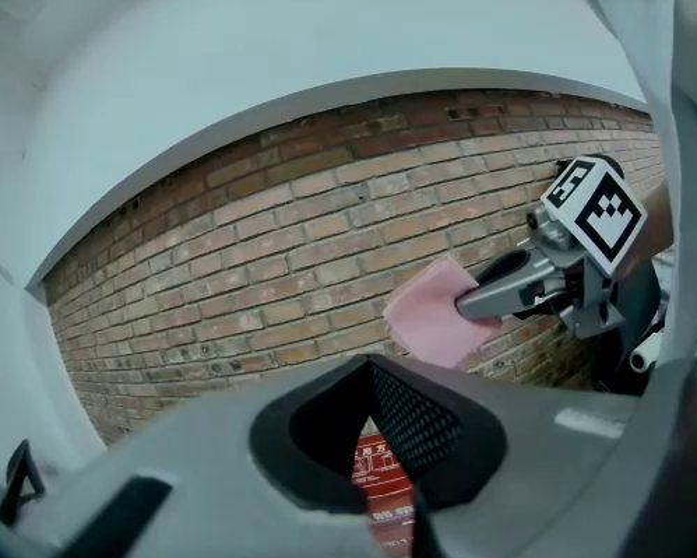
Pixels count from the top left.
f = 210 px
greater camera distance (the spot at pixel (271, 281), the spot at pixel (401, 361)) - The spot at pixel (271, 281)
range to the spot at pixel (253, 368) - 56.4 cm
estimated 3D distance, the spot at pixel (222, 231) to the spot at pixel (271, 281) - 20.0 cm
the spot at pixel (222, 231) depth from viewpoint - 52.6 cm
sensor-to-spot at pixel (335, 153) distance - 49.1 cm
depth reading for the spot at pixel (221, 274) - 53.9 cm
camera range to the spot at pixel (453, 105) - 45.6 cm
